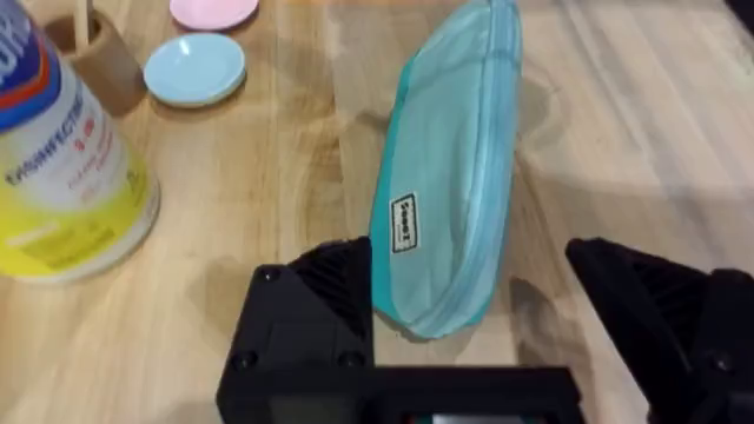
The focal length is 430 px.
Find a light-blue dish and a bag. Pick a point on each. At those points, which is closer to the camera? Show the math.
Light-blue dish: at (194, 70), depth: about 34.7 cm
Bag: at (443, 184), depth: about 21.9 cm
Comparison: 21.9 < 34.7
Closer: bag
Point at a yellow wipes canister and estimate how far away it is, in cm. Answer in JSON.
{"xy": [79, 190], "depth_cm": 22.2}
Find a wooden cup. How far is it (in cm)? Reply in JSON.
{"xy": [103, 63], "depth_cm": 30.2}
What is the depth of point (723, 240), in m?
0.289
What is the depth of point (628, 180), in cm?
31.2
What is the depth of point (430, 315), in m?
0.209
